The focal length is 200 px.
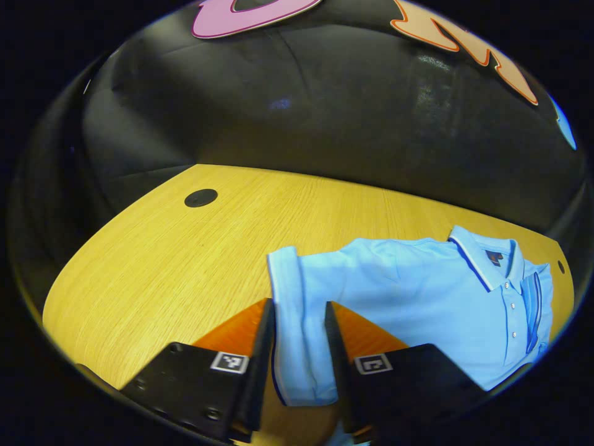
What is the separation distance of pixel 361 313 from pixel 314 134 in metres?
0.277

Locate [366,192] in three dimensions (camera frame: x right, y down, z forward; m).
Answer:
(0.107, -0.053, 0.289)

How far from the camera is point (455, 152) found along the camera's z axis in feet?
0.712

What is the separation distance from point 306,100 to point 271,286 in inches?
10.97

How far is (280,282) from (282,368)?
0.079 meters

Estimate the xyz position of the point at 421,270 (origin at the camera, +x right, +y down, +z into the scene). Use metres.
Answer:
(0.123, 0.053, 0.164)

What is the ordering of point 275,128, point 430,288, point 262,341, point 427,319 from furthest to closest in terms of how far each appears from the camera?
point 275,128
point 430,288
point 427,319
point 262,341

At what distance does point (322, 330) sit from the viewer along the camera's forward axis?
0.124 m

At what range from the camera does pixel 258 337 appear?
0.088 m

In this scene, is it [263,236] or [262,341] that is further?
[263,236]

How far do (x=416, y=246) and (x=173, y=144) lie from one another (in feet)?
1.613

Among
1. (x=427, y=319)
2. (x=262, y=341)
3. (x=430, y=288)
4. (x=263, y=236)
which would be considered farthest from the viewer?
(x=263, y=236)

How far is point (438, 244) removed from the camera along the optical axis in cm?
18.9

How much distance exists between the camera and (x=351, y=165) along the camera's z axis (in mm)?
300

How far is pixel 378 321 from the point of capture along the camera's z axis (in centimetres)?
12.9

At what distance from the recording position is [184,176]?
0.341m

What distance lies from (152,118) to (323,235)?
1.504ft

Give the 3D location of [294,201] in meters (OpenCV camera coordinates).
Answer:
(-0.004, -0.033, 0.265)

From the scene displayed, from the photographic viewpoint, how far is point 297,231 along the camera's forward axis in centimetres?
21.8

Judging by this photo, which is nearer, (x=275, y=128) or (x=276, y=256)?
(x=276, y=256)

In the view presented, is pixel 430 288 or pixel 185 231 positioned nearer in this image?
pixel 430 288

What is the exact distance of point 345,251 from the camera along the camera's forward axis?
19.0 cm

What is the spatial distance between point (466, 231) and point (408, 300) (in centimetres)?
15.4
